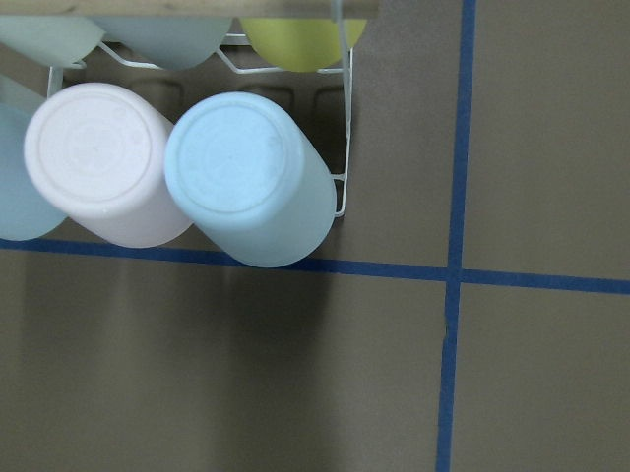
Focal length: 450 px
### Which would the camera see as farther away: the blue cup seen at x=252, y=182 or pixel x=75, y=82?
pixel x=75, y=82

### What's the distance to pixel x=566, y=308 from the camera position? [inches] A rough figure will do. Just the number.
13

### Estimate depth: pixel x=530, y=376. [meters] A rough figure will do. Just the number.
0.32

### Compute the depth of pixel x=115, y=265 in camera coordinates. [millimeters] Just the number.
344

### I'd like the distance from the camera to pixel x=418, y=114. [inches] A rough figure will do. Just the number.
13

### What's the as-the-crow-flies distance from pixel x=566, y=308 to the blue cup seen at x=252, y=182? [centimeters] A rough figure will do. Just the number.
26

